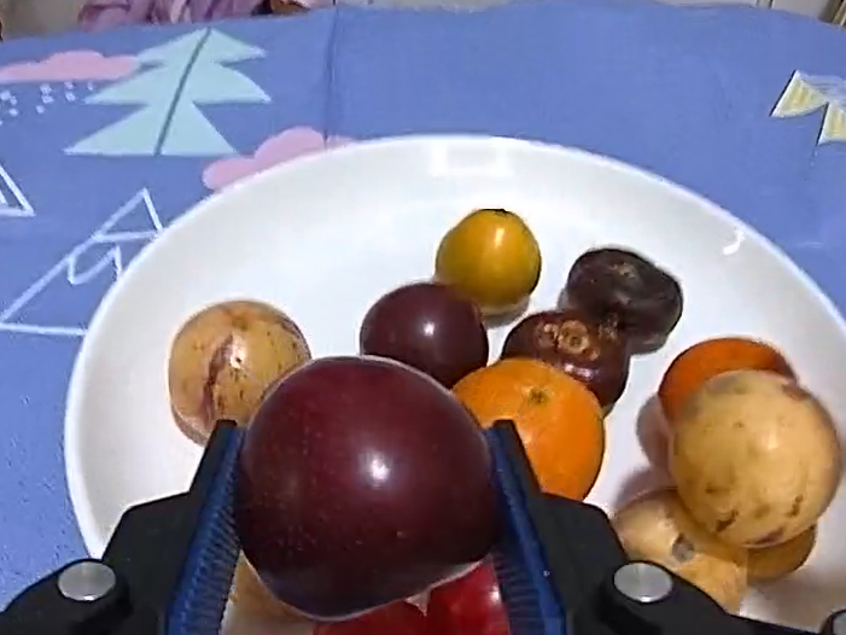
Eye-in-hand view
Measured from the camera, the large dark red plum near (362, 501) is 3.7 in away.
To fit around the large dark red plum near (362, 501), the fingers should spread 1.5 in.
